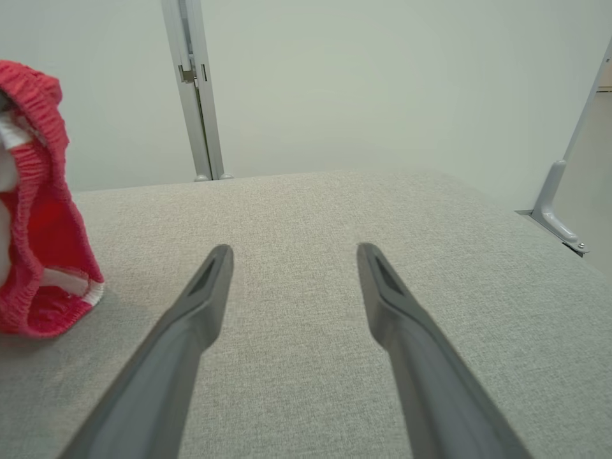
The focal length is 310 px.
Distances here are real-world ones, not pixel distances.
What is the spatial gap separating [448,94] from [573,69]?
13.09 inches

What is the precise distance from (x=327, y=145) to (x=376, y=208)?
48.3cm

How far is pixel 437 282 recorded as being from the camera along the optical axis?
0.951 ft

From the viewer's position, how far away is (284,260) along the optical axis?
0.307 m

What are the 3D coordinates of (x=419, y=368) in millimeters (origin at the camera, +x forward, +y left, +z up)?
(67, -24, -29)

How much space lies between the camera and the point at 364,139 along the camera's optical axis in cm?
84.6

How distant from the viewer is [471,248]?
33.7cm

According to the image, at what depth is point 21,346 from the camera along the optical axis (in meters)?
0.216

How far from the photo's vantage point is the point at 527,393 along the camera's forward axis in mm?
208

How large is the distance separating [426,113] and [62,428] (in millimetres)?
906

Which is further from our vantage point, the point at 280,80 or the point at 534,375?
the point at 280,80

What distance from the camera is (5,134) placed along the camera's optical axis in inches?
5.54

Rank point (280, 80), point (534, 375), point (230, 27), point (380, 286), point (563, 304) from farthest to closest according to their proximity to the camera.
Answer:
point (280, 80), point (230, 27), point (563, 304), point (534, 375), point (380, 286)

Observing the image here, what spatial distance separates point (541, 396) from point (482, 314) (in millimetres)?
67

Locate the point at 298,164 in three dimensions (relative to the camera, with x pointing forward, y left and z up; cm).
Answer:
(85.2, 2.1, 17.5)

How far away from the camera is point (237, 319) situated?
0.246 m

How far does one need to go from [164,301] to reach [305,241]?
148mm

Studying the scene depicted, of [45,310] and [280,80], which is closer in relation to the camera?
[45,310]

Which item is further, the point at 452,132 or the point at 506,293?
the point at 452,132

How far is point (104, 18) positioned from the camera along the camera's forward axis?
0.609 meters

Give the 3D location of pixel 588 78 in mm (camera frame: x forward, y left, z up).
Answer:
(839, -741, 397)

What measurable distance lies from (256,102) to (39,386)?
0.696 metres

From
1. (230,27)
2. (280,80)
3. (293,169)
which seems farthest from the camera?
(293,169)
